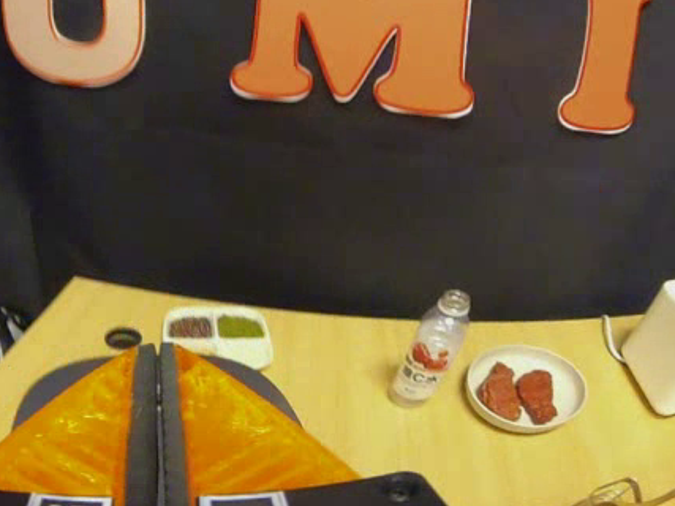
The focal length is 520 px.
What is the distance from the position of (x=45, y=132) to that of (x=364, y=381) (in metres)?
0.720

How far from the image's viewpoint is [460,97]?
2.239 ft

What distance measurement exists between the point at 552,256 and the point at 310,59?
0.535m

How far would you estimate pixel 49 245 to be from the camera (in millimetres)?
961

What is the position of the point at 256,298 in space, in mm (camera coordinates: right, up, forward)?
(-138, -91, 892)

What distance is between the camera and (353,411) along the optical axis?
641 mm

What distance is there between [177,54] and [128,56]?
8.7cm

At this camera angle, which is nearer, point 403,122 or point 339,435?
point 339,435

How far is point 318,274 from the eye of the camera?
0.853 m

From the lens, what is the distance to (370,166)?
0.751 metres

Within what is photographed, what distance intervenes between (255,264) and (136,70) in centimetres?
41.7

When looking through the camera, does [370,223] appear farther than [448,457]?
Yes

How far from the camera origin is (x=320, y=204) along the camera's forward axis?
78.8 cm

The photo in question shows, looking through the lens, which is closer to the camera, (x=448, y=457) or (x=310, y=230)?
(x=448, y=457)

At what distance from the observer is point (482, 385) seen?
0.685 meters

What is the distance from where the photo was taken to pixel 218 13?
637 millimetres

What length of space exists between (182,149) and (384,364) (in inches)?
19.36

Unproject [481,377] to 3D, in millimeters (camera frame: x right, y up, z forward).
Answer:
(221, -209, 708)

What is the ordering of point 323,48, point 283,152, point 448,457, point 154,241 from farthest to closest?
1. point 154,241
2. point 283,152
3. point 323,48
4. point 448,457

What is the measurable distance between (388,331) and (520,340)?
0.235m

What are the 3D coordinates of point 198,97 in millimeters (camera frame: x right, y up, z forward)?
(-206, 267, 709)

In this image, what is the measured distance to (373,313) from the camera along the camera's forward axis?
88.4 centimetres

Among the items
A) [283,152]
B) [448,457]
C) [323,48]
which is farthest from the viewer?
[283,152]
